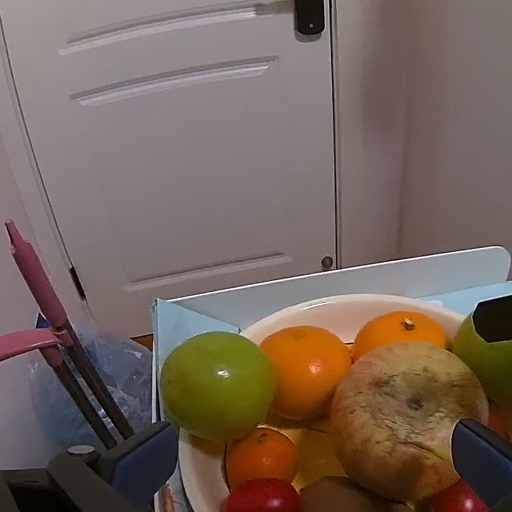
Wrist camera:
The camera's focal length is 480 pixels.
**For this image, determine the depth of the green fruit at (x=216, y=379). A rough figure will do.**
21 centimetres

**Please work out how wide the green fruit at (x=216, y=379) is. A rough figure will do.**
5 centimetres

